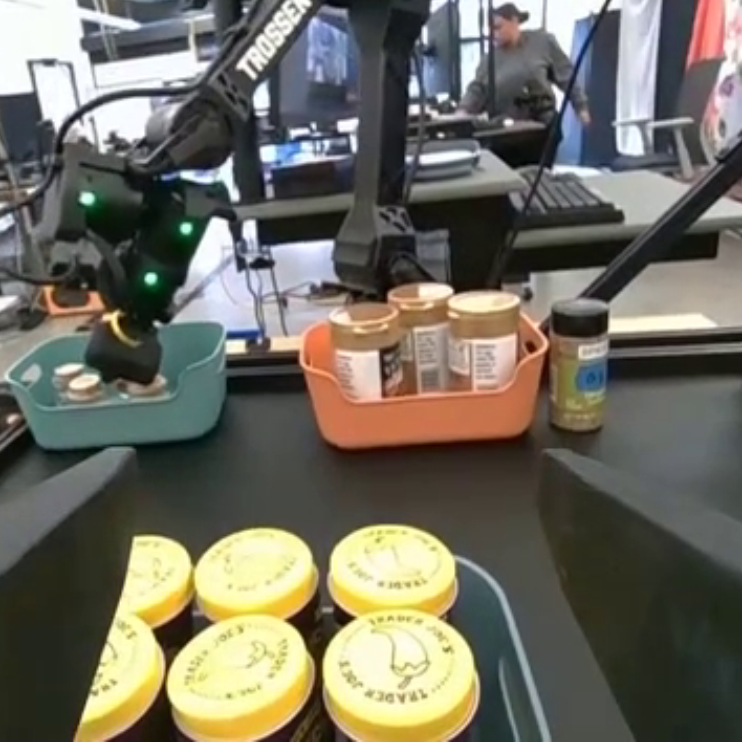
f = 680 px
the jar seen at (399, 665) target offset from fingertips: Right by 2.8 cm, down by 10.4 cm, forward by 7.2 cm
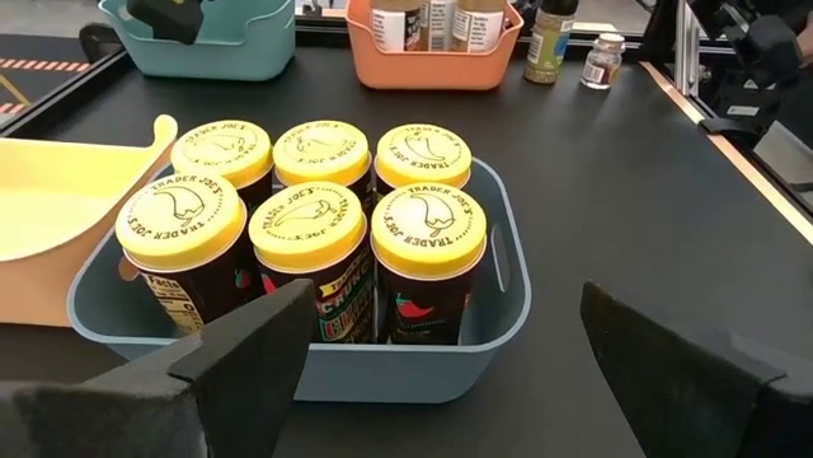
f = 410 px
the blue tray seen at (419, 374) target offset from fingertips: Left by 0.6 cm, down by 6.8 cm, forward by 5.7 cm
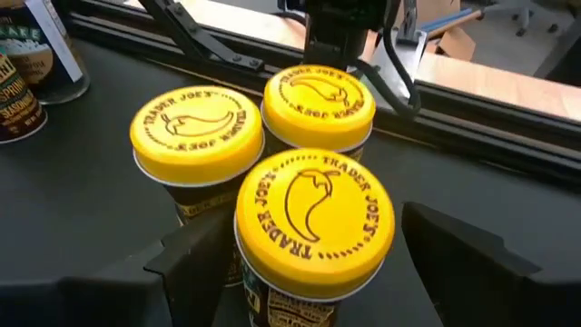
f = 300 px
the dark-lidded jar seen at (34, 40) target offset from fingertips: Left by 21.9 cm, up by 6.6 cm, forward by 16.1 cm
